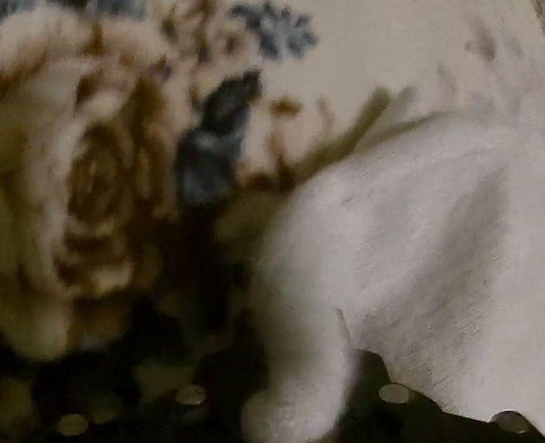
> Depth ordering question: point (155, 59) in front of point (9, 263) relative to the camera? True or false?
False
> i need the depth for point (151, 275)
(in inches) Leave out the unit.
4.5
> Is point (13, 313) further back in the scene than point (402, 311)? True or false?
False
